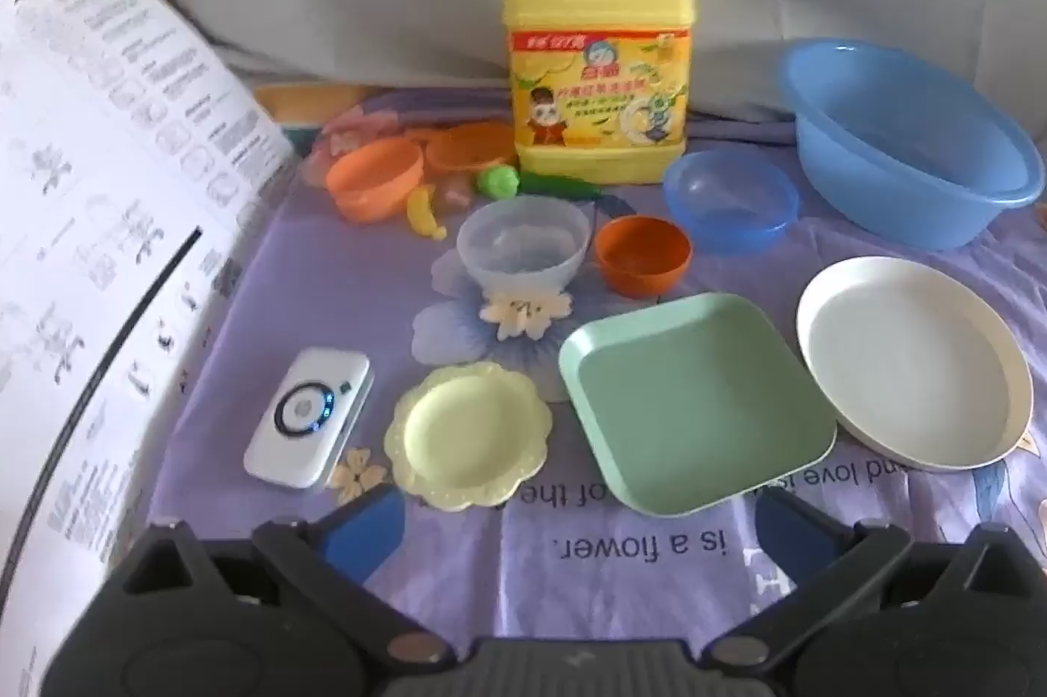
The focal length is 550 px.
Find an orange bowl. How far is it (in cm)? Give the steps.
Location: (644, 253)
Edges: (596, 256), (690, 256)
Size in the image = 690 - 596 = 94 px
Real size ≈ 6.6 cm
Depth = focal length × real size / size in the image = 550 × 6.6 / 94 = 38.6 cm
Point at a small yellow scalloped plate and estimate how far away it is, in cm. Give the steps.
Location: (467, 437)
Edges: (384, 450), (551, 423)
Size in the image = √((551 - 384)² + (450 - 423)²) = 169 px
Real size ≈ 10.0 cm
Depth = focal length × real size / size in the image = 550 × 10.0 / 169 = 32.5 cm
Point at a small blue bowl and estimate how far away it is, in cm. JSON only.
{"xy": [729, 196], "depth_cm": 44.9}
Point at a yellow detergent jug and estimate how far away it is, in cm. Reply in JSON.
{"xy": [598, 43], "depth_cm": 37.2}
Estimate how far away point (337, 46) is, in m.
0.47
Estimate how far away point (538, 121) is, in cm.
42.9
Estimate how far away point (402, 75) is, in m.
0.49
